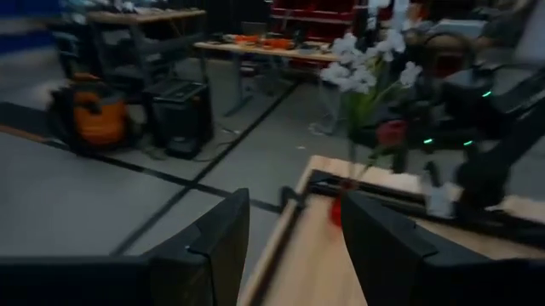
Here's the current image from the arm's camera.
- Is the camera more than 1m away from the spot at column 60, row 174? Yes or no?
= Yes.
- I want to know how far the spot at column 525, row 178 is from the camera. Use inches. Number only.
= 85.7
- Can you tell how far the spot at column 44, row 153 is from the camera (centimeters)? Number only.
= 250.3
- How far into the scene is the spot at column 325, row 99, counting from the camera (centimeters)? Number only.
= 342.3
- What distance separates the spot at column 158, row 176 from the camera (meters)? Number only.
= 2.266
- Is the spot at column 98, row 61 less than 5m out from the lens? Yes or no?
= Yes.
